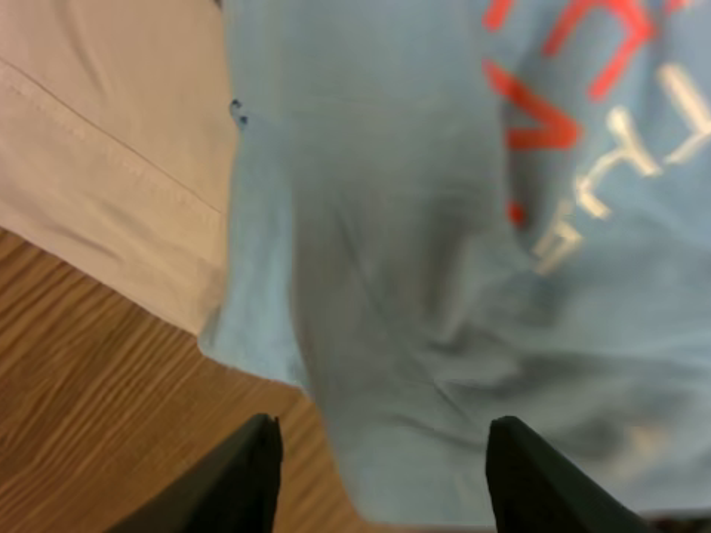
i need the depth for the spot at pixel 588,205
(Unit: mm) Answer in a sentence.

Its depth is about 204 millimeters.

Would you say the spot at pixel 267,391 lies more than 100 millimeters from where the camera is? Write 1 for yes and 0 for no.

1

Tell me the distance from the viewpoint to the spot at pixel 97,219. (Unit: mm) Tell me briefly.

About 217 millimeters from the camera.

is the spot at pixel 27,353 nearer to camera compared to the spot at pixel 652,39
Write 1 for yes and 0 for no.

0

how far away is the spot at pixel 125,142 from the camera in this shot
(Unit: mm) Answer in a sentence.

That's 205 millimeters.

I'd like the distance from the camera to the spot at pixel 200,57. (Unit: mm) Tell me briefly.

Roughly 189 millimeters from the viewpoint.

What's the distance between the spot at pixel 652,39 and the spot at pixel 97,219 in mm? Tell me briefly.

Approximately 244 millimeters.

Please give distance of the spot at pixel 125,142 from the spot at pixel 267,391. (Unit: mm) Answer in a sentence.

I'd say 135 millimeters.

